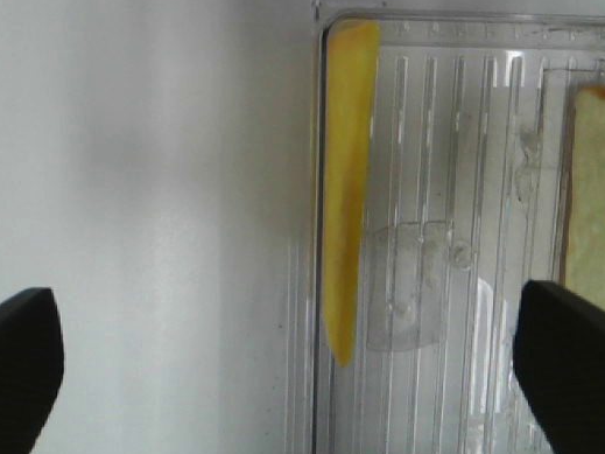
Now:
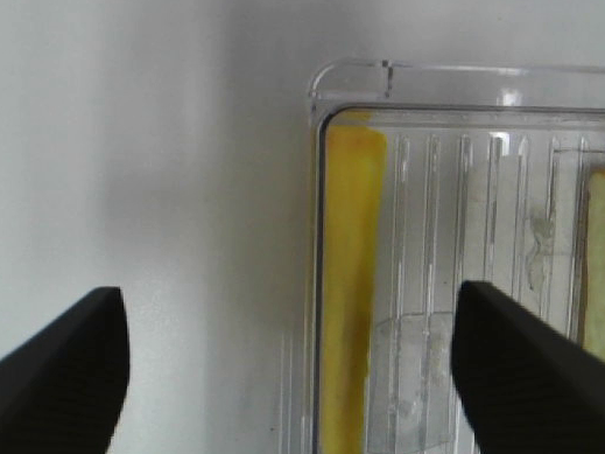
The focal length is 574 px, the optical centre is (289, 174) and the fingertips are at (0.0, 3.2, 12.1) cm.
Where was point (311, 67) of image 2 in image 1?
out of view
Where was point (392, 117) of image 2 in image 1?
[391, 34]
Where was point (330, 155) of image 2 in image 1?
[330, 52]
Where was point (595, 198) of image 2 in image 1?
[580, 113]
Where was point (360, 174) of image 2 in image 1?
[357, 66]
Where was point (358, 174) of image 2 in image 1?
[355, 66]
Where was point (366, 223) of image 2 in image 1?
[362, 113]
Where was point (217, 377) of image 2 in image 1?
[230, 278]
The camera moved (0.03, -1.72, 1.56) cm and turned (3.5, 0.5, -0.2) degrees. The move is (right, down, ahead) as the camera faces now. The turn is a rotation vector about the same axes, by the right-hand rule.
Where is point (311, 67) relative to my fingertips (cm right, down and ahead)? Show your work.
In image 1: out of view, so can't triangulate
Depth by eye ≈ 19.2 cm
Right of the camera = (x − centre x) × depth ÷ focal length = (311 − 289) × 19.2 ÷ 574 = 0.7 cm
Down from the camera = (y − centre y) × depth ÷ focal length = (67 − 174) × 19.2 ÷ 574 = -3.6 cm
Offset = (right, down, depth) − fingertips = (0.7, -3.6, 19.2) − (0.0, 3.2, 12.1) = (0.7, -6.8, 7.1) cm
Would the fingertips close on that exact spot? no
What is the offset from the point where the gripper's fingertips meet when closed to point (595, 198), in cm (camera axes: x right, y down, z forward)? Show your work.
In image 1: (580, 113)
Lens distortion: small
Without the rotation = (580, 113) rotated by (-3.5, -0.5, 0.2) degrees = (573, 149)
Disparity in y = 149 − 198 = -49 px
Pixels from centre = 149 − 174 = -25 px
Depth = (focal length × move down − pixels from centre × move ahead) ÷ disparity = (574 × (-1.72) − (-25) × 1.56) ÷ (-49) = (-987.28 − (-39)) ÷ (-49) = -948.28 ÷ (-49) = 19.4 cm
Right of the camera = (x − centre x) × depth ÷ focal length = (595 − 289) × 19.4 ÷ 574 = 10.3 cm
Down from the camera = (y − centre y) × depth ÷ focal length = (198 − 174) × 19.4 ÷ 574 = 0.8 cm
Offset = (right, down, depth) − fingertips = (10.3, 0.8, 19.4) − (0.0, 3.2, 12.1) = (10.3, -2.4, 7.3) cm
Would the fingertips close on that exact spot? no
